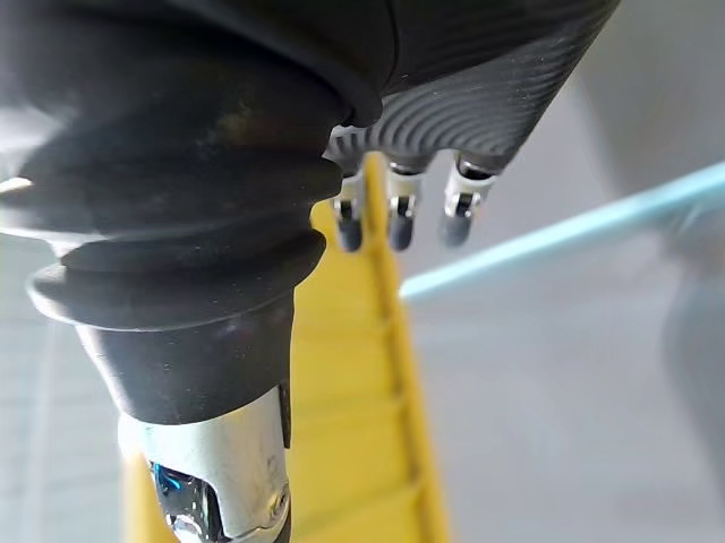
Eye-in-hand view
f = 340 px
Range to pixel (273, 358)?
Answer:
7.3 cm.
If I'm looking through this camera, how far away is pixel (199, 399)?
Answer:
6.5 cm.
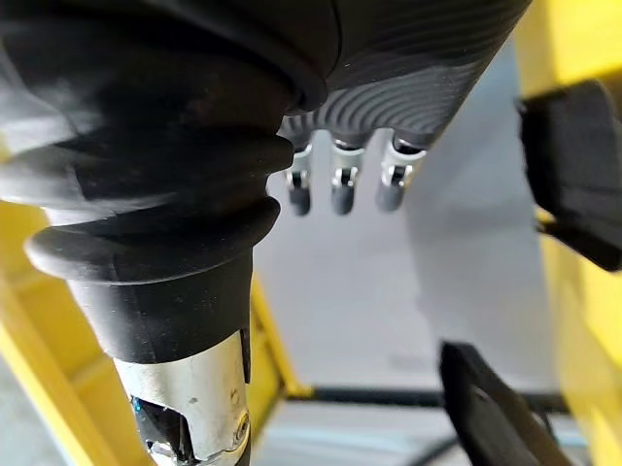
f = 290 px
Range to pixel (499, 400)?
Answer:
9.8 cm.
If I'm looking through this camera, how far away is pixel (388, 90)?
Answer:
8.1 cm.
